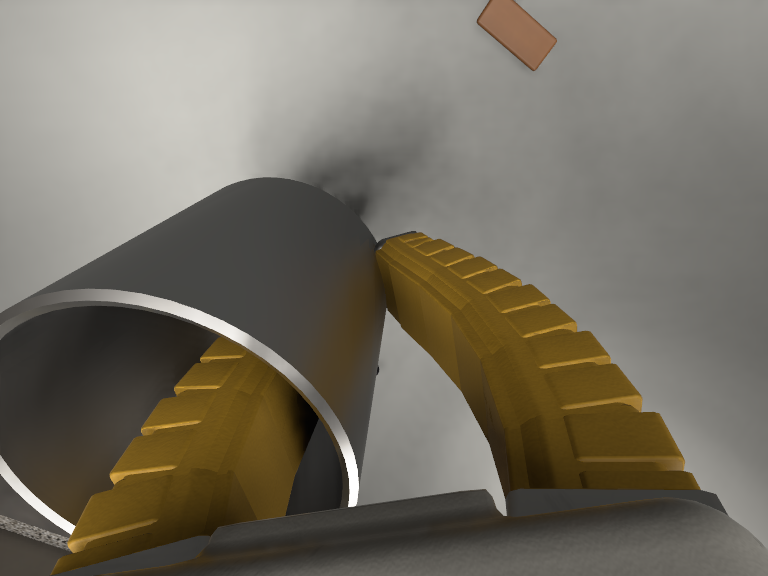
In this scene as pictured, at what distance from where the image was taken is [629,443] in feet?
0.21

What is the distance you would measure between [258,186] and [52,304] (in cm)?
7.9

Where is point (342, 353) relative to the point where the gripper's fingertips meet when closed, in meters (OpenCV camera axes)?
(-0.007, 0.020, -0.067)

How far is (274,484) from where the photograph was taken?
9.3 centimetres

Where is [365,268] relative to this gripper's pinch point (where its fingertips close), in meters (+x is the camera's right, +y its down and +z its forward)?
(-0.003, -0.001, -0.026)

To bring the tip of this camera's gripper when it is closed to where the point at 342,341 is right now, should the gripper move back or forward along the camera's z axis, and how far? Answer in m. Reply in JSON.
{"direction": "back", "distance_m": 0.064}

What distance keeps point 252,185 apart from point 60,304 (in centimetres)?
7.9

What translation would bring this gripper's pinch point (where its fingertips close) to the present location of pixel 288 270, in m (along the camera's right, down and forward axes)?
(-0.020, 0.001, -0.063)

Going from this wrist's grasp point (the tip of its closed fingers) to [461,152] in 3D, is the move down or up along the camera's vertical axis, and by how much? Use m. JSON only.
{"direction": "up", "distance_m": 0.064}

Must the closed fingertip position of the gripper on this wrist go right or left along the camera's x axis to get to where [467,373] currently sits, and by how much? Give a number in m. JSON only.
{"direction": "right", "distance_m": 0.023}

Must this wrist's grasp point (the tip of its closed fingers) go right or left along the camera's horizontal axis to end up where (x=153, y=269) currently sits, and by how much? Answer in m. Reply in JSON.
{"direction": "left", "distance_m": 0.043}

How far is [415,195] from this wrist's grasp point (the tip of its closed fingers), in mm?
81

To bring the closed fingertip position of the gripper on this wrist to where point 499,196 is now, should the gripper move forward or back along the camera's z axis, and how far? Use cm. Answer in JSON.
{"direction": "forward", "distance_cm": 6.6}

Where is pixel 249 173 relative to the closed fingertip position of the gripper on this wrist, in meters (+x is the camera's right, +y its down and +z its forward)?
(-0.066, -0.054, 0.058)

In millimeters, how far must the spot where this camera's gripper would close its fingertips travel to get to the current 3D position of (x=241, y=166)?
107

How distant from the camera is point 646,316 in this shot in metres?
0.27

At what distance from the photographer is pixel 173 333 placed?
169 mm

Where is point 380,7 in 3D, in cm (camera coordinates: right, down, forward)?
(-0.2, -12.5, 19.6)

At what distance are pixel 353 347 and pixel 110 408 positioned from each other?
0.09 meters

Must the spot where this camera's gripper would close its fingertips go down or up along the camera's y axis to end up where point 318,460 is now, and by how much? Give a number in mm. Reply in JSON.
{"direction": "down", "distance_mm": 59}
